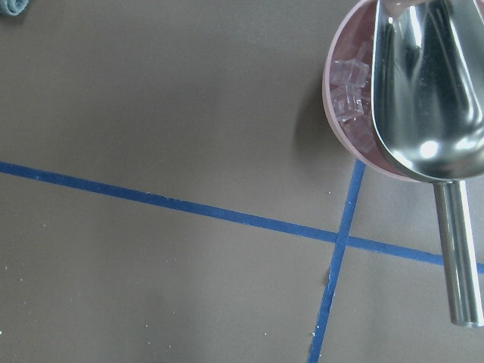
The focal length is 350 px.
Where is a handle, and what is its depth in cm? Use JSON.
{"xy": [451, 194], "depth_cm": 23.3}
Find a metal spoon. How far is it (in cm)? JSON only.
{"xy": [427, 94], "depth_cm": 25.2}
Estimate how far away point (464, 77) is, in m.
0.250
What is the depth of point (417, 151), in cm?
24.5
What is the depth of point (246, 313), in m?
0.333
